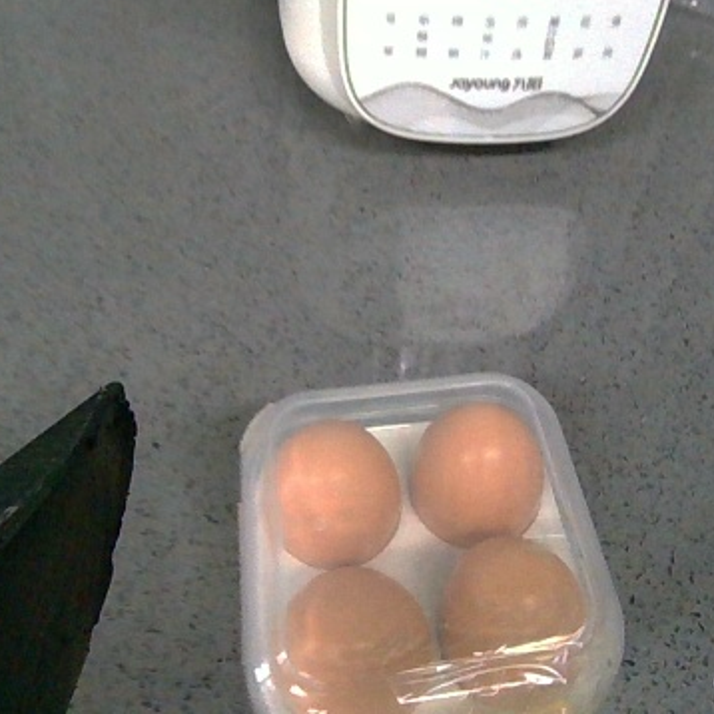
To line the gripper up with the egg at pixel x=477, y=469, it should move 1.8 cm to the right and 10.4 cm down.
The egg at pixel x=477, y=469 lies ahead of the gripper tips, along the gripper axis, by 9.2 cm.
